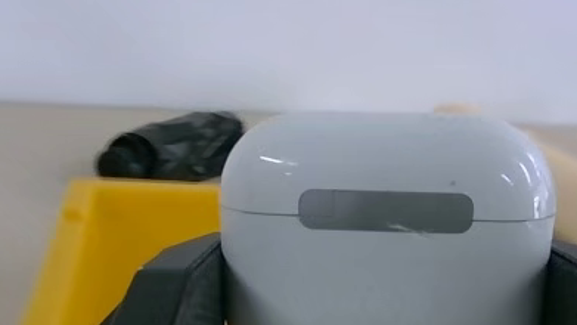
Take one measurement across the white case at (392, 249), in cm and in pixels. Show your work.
Physical size: about 5.0 cm
Edge pixels: (224, 247), (550, 251)
Size in the image = sqrt((550 - 224)^2 + (251 - 247)^2) = 326 px
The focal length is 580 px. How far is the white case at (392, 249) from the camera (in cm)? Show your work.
Distance = focal length * physical size / size in the image = 580 * 5.0 / 326 = 8.9 cm
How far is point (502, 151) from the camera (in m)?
0.084
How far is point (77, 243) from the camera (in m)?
0.204
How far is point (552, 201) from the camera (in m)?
0.086
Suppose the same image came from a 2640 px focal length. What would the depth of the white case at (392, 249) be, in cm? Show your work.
Distance = focal length * physical size / size in the image = 2640 * 5.0 / 326 = 40.5 cm
